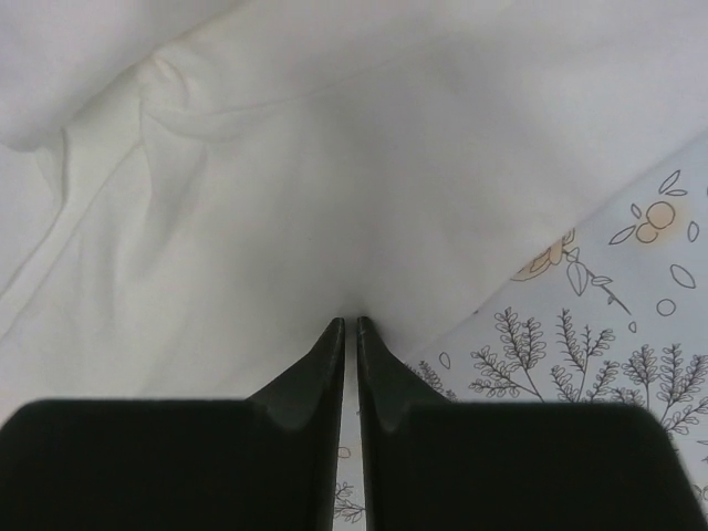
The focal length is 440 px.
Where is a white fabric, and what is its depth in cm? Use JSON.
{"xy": [311, 160], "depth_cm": 13.3}
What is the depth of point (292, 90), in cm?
12.6
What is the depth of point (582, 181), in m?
0.131
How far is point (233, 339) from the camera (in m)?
0.155
